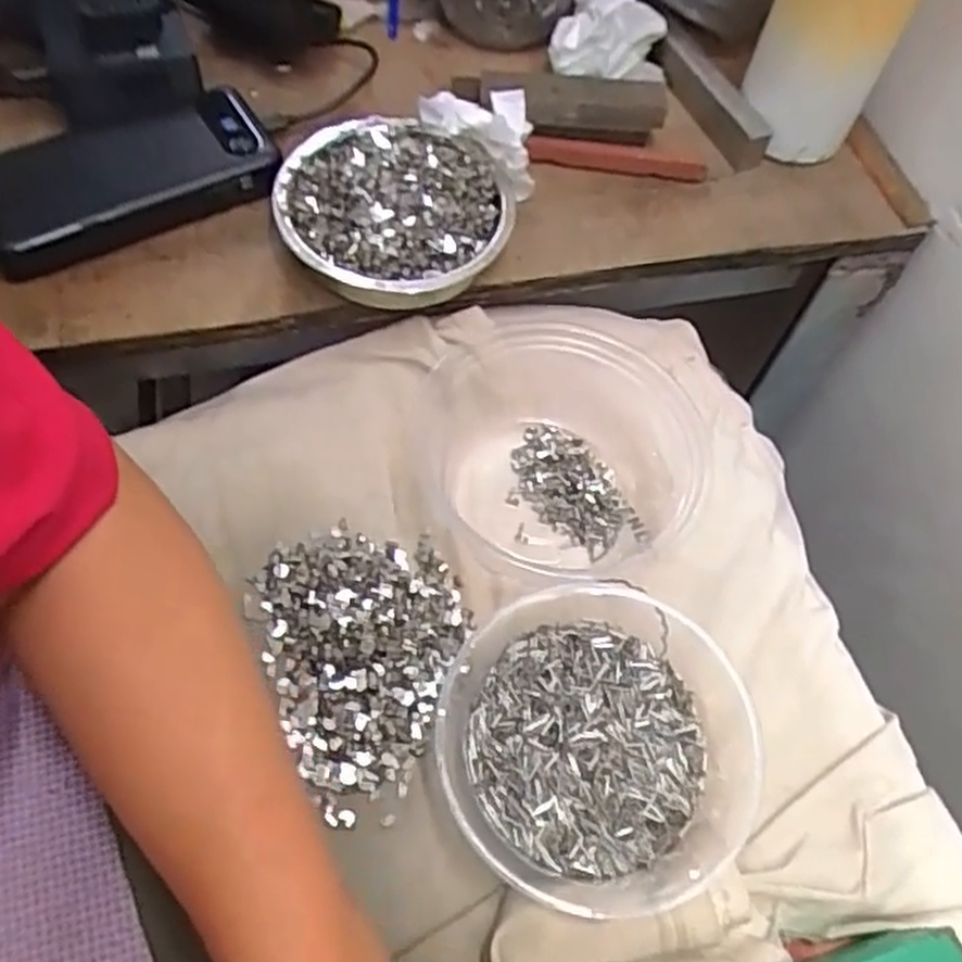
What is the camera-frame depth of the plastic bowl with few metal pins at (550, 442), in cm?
41.6
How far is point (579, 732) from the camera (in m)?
0.324
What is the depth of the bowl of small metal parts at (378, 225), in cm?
44.8
